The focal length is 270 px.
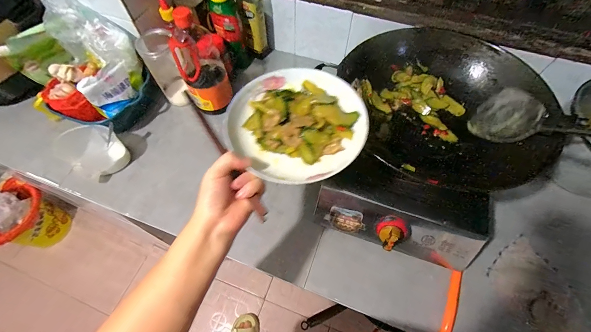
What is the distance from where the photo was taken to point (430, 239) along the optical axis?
0.482 meters

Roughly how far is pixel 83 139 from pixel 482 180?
0.820 m

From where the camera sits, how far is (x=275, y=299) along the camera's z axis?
1176 millimetres

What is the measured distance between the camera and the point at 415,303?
51.3cm

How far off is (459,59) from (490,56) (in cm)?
5.0

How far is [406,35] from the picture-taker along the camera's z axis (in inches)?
21.69

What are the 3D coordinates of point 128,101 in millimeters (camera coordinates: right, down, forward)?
(-381, -147, 624)

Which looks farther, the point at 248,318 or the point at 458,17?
the point at 248,318

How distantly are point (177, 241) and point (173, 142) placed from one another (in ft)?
1.318

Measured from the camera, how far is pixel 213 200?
32.8 centimetres

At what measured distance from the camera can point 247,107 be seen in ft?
1.352

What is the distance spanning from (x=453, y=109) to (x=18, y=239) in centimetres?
159.4

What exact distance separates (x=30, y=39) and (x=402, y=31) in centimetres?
81.0

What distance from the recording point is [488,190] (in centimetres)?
45.3

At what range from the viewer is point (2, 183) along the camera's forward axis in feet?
3.743

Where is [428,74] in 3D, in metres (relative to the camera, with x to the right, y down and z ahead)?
(0.269, -0.186, 0.554)

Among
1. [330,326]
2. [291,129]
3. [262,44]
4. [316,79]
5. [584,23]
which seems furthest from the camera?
[330,326]

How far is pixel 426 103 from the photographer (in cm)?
52.7

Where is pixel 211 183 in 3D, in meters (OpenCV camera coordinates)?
(-0.101, 0.021, 0.329)

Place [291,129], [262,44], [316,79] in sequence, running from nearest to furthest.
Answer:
[291,129] < [316,79] < [262,44]

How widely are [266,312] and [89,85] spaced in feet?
3.382

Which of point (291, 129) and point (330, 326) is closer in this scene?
point (291, 129)
